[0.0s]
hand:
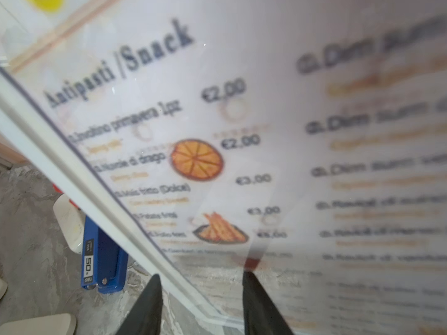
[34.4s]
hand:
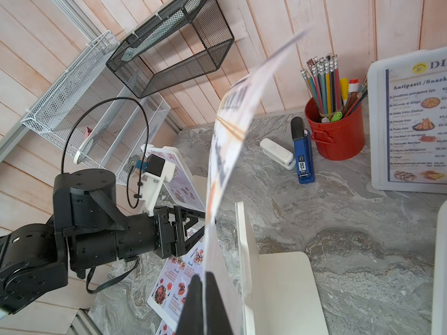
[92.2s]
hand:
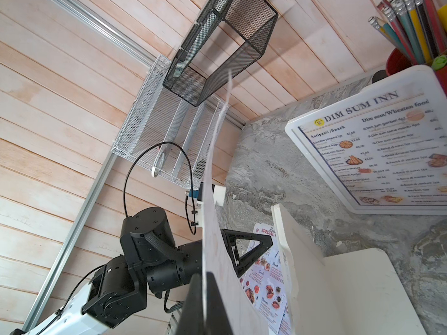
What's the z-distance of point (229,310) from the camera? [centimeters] 9.6 cm
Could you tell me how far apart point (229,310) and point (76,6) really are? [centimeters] 93.1 cm
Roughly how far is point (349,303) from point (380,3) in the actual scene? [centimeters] 43.8 cm
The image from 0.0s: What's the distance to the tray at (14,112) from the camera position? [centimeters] 5.8 cm
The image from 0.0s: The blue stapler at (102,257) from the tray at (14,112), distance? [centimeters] 19.6 cm
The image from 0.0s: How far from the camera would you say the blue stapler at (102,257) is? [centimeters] 21.1 cm
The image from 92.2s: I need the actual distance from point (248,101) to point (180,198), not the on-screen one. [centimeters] 44.6 cm
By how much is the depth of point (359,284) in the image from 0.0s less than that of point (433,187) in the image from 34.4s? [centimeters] 29.5 cm
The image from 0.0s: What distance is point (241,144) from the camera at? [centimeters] 5.3 cm
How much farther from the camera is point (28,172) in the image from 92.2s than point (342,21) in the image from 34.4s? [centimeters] 12.3 cm
